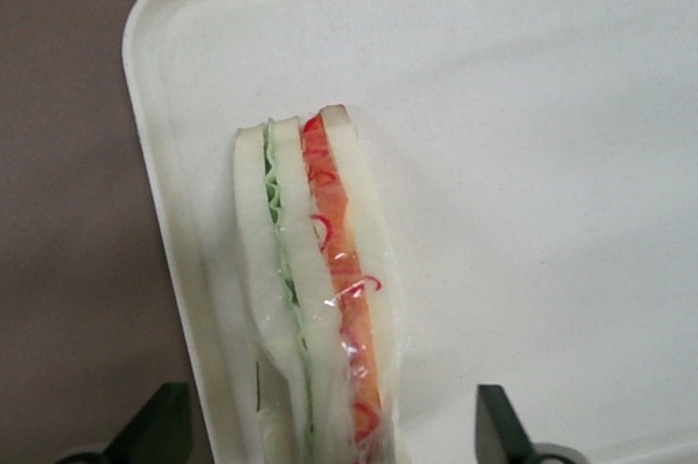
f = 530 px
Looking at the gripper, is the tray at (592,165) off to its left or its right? right
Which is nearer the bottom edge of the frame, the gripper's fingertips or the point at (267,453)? the point at (267,453)
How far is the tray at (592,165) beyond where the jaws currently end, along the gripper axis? 3.8 inches
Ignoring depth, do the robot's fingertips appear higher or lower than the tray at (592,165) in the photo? lower
